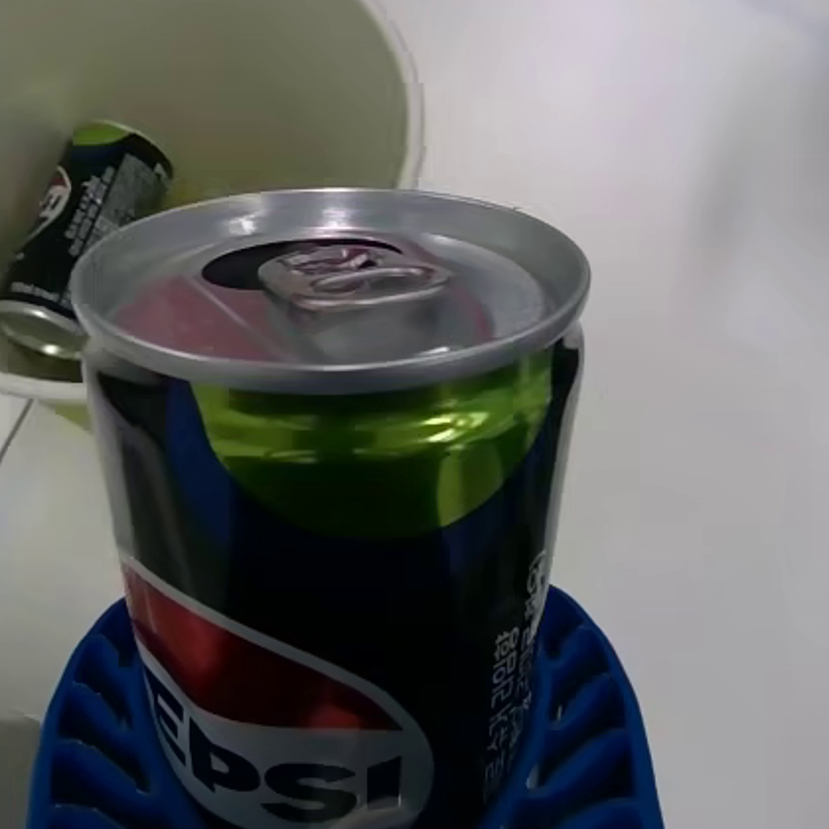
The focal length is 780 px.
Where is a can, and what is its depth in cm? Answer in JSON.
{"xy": [99, 180], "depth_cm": 32.6}
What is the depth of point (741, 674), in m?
0.408
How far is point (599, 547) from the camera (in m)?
0.432
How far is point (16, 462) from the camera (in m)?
0.448
